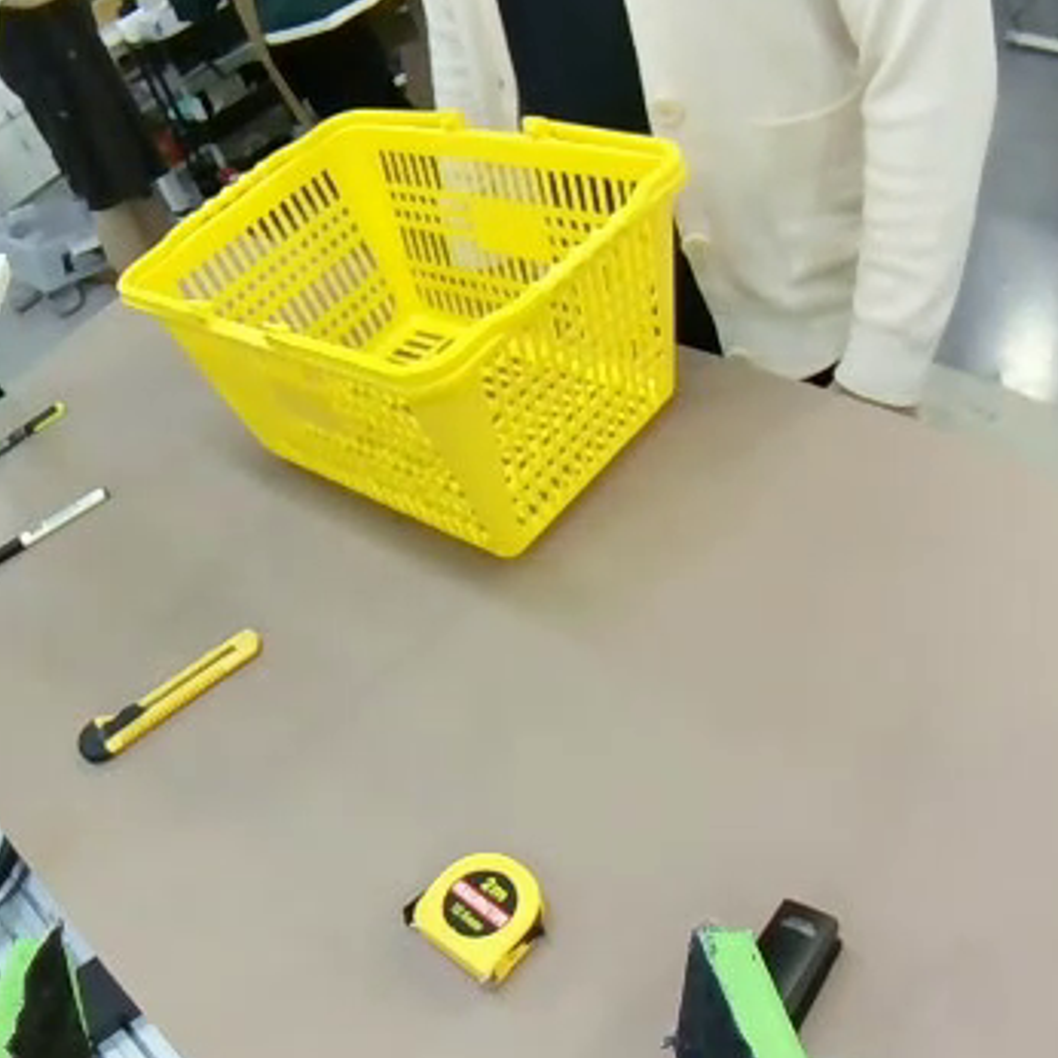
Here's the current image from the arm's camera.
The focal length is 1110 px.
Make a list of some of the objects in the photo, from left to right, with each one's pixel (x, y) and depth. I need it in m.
1. black and yellow pen: [99, 741]; 0.730 m
2. yellow plastic basket: [451, 325]; 0.907 m
3. yellow tape measure: [484, 912]; 0.533 m

